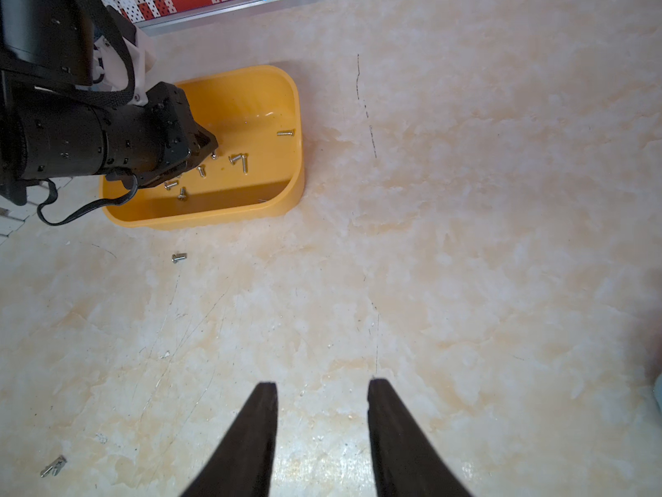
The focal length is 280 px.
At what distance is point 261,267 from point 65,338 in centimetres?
28.3

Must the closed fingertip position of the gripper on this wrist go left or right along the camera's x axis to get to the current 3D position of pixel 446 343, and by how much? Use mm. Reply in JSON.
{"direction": "right", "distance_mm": 125}

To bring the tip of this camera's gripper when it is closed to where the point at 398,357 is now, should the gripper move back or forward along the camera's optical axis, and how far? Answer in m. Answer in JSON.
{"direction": "forward", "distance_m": 0.210}

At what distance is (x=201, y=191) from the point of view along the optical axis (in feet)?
1.207

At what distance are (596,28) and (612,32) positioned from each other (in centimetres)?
1.8

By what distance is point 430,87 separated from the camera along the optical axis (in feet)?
1.188

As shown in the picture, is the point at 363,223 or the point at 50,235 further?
the point at 50,235

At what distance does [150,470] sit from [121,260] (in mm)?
241

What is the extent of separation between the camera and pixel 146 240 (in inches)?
14.47

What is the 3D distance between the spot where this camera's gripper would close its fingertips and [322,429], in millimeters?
242

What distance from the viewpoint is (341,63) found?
15.15 inches

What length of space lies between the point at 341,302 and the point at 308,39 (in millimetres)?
351

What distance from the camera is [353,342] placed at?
1.028ft

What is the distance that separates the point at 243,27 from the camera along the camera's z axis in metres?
0.419

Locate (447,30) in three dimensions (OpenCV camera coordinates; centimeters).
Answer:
(15.4, -27.0, 37.6)

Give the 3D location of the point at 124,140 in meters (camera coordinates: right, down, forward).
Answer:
(-0.172, -0.083, 0.221)

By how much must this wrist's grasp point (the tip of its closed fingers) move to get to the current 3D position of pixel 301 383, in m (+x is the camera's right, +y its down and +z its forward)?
(-0.029, 0.091, 0.215)

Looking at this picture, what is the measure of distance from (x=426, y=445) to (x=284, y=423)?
0.281 meters

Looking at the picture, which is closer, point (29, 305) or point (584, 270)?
point (584, 270)

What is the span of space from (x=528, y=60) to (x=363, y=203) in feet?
0.865

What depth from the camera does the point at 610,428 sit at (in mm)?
274

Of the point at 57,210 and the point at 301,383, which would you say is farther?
the point at 57,210

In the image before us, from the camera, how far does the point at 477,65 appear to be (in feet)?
1.183

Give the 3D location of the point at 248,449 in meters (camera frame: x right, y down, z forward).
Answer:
(-0.020, 0.046, 0.067)

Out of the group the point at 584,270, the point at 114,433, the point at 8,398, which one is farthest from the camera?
the point at 8,398

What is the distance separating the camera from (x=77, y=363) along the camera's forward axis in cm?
34.5

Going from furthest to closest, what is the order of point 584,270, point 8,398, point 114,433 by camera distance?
point 8,398, point 114,433, point 584,270
